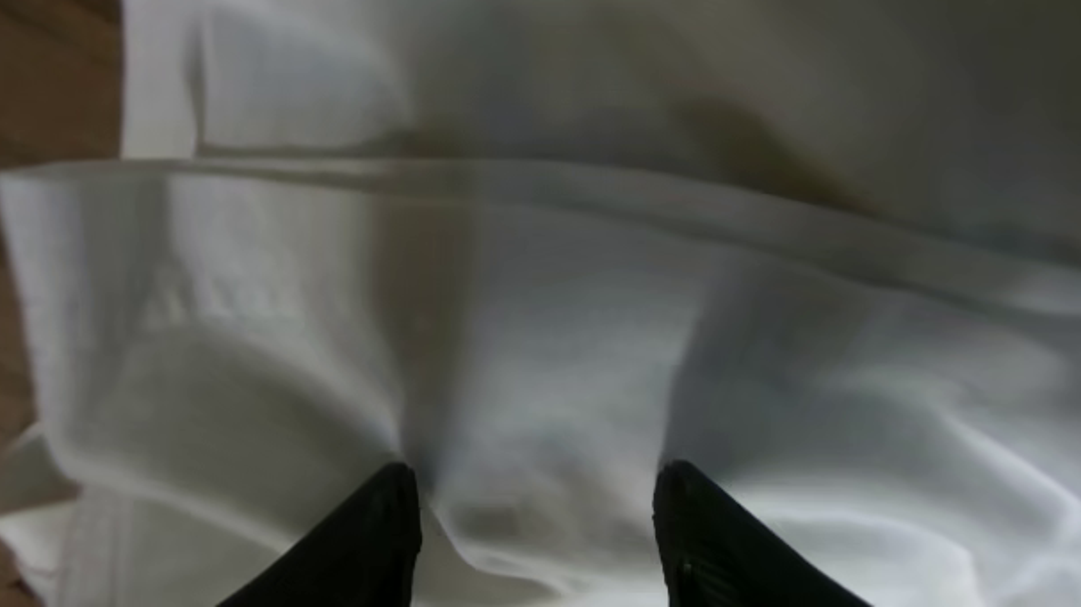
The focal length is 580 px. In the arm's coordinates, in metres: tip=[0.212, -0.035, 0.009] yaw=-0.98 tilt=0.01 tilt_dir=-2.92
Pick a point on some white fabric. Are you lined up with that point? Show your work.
White fabric: at (535, 324)
Spot straight below the gripper: (532, 470)
Error right in the picture ≈ 0.000 m
Error up in the picture ≈ 0.028 m
Picture right, in the arm's axes = (cos(yaw), sin(yaw)) = (cos(-0.98), sin(-0.98)) = (0.557, -0.830)
Picture up, in the arm's axes = (-sin(yaw), cos(yaw)) = (0.830, 0.557)
Move = error right × picture right + error up × picture up = 0.000 × (0.557, -0.830) + 0.028 × (0.830, 0.557) = (0.023, 0.016) m
Goal = tip + move = (0.212, -0.035) + (0.023, 0.016) = (0.235, -0.019) m
Length of the move = √(0.023² + 0.016²) = 0.028 m
Lined up (within 0.02 m)? 0.028 ≥ 0.02, so no
